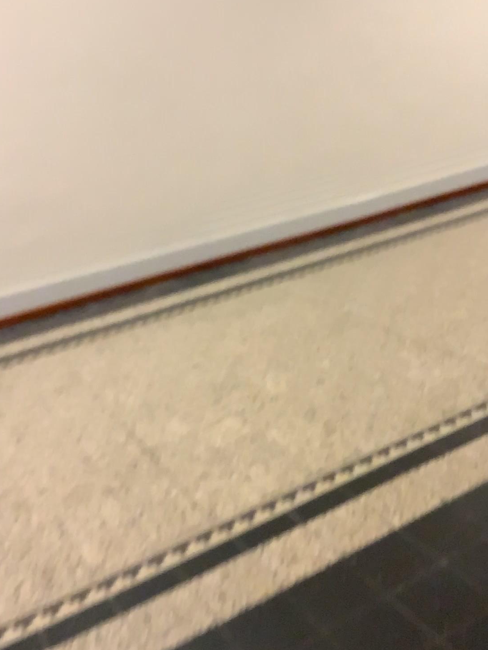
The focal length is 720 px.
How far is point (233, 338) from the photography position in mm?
3904

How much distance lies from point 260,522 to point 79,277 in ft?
9.65

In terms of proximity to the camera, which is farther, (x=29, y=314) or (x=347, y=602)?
(x=29, y=314)

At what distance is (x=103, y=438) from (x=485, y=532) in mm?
1587

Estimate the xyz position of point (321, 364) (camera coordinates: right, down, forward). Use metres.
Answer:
(0.36, 0.19, 3.36)

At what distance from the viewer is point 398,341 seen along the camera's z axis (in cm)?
350

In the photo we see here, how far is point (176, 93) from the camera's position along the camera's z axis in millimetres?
4879

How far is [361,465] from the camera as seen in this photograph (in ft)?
8.47

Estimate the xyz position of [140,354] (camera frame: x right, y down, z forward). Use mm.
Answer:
(-553, 160, 3885)

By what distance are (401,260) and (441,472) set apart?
2.46m

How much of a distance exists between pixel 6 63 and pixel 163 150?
1112mm

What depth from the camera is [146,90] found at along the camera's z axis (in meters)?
4.77

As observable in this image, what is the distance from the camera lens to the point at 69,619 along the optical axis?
2.04 metres

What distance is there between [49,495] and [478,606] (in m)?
1.54

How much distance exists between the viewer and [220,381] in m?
3.35

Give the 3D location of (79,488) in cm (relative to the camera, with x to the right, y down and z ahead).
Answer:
(-59, 59, 265)

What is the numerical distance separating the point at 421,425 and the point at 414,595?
2.91 feet

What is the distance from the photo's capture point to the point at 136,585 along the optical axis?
209 centimetres

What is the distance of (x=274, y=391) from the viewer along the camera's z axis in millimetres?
3162
